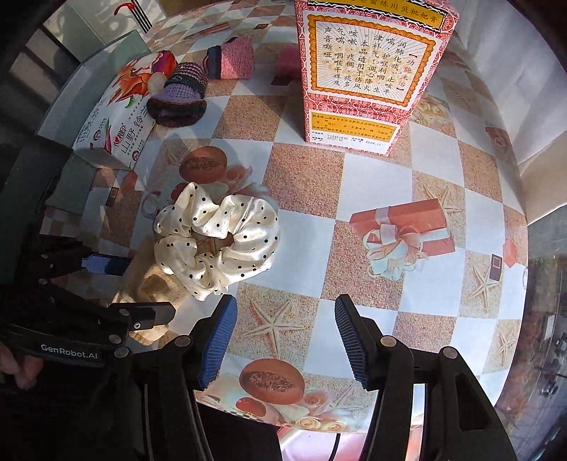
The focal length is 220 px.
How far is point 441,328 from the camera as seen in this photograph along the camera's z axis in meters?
0.146

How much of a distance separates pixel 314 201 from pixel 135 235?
18.2 cm

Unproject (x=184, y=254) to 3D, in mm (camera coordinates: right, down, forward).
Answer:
(-70, 8, 141)

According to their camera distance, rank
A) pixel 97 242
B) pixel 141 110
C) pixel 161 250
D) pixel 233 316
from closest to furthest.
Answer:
pixel 233 316 → pixel 161 250 → pixel 141 110 → pixel 97 242

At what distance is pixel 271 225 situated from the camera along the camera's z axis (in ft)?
0.528

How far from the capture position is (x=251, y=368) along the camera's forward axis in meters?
0.155

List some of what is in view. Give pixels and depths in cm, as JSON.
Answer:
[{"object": "white snack bag", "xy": [116, 117], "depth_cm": 14.7}, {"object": "patterned tablecloth", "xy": [389, 199], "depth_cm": 17.0}, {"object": "tall red medicine box", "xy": [372, 71], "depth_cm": 8.8}]

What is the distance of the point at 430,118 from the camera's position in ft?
0.582

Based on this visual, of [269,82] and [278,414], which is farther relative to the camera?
[269,82]

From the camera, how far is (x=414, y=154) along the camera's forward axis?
17.4 centimetres

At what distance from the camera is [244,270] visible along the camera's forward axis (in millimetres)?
155

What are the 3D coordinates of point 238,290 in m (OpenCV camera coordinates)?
(-0.037, 0.038, 0.170)

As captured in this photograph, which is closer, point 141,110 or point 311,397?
point 311,397

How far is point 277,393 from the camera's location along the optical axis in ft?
0.486

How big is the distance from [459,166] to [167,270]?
28.7cm

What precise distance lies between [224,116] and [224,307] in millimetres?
196

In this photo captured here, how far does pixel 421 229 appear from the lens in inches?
6.44

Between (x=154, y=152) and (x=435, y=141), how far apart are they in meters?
0.310
